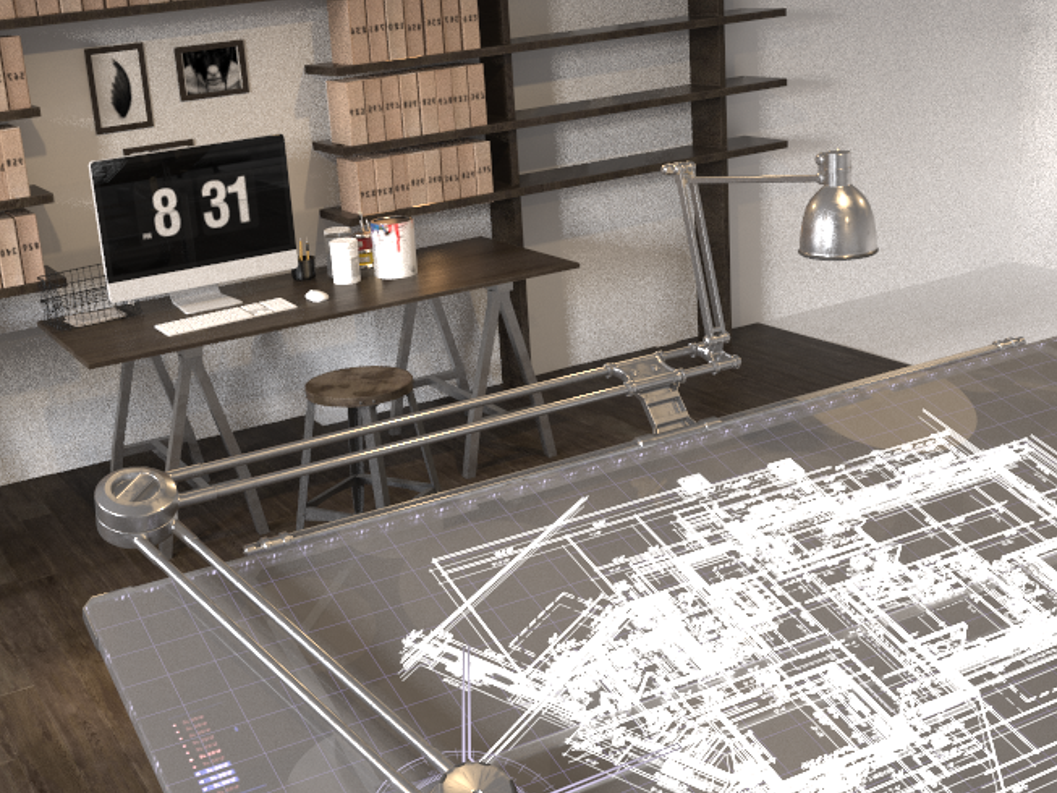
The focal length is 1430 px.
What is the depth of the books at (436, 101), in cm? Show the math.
Opposite edges: (434, 70), (439, 131)
Actual span ≈ 22.3 cm
Apparent span = √((439 − 434)² + (131 − 70)²) = 61 px
Depth = focal length × actual span ÷ apparent span = 1430 × 22.3 ÷ 61 = 522.8 cm
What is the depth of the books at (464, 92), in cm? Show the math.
Opposite edges: (463, 66), (471, 126)
Actual span ≈ 22.2 cm
Apparent span = √((471 − 463)² + (126 − 66)²) = 61 px
Depth = focal length × actual span ÷ apparent span = 1430 × 22.2 ÷ 61 = 520.4 cm
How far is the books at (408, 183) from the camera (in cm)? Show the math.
Opposite edges: (406, 152), (412, 207)
Actual span ≈ 19.8 cm
Apparent span = √((412 − 406)² + (207 − 152)²) = 55 px
Depth = focal length × actual span ÷ apparent span = 1430 × 19.8 ÷ 55 = 514.8 cm
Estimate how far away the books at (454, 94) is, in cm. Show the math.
Opposite edges: (449, 67), (456, 129)
Actual span ≈ 22.4 cm
Apparent span = √((456 − 449)² + (129 − 67)²) = 62 px
Depth = focal length × actual span ÷ apparent span = 1430 × 22.4 ÷ 62 = 516.6 cm
